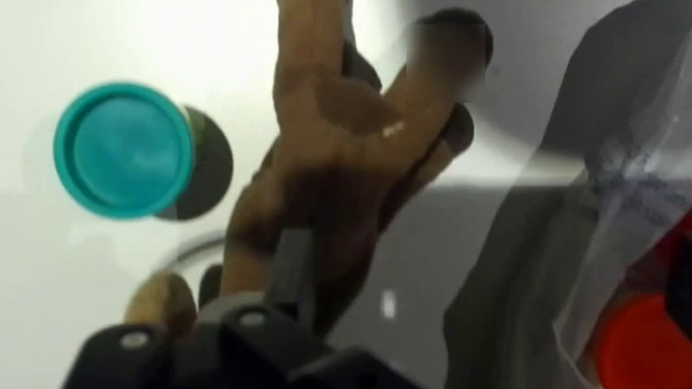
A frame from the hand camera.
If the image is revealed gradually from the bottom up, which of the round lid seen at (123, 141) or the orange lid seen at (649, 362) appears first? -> the orange lid
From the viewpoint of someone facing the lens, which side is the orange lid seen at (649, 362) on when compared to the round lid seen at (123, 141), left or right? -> left
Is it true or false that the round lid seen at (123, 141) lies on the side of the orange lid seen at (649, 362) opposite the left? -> false
